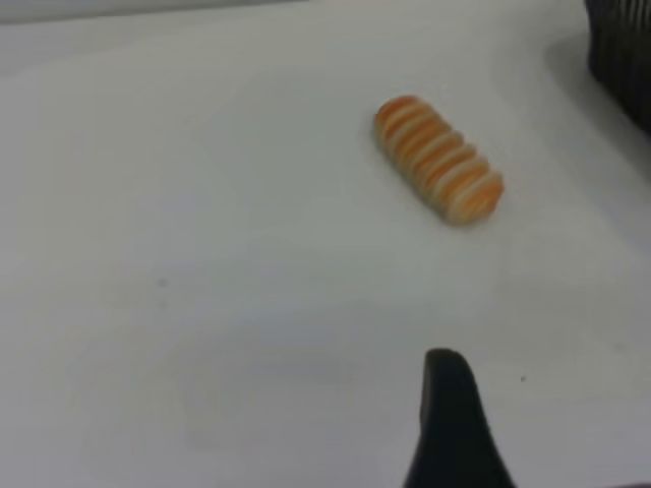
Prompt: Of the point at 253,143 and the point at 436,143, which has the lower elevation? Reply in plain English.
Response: The point at 253,143 is lower.

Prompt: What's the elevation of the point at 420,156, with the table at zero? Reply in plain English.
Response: It's 3cm up.

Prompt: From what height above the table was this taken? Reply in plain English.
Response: It's 44cm up.

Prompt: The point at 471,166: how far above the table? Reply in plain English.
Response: It's 4cm up.

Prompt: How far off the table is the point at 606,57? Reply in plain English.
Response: It's 4cm up.

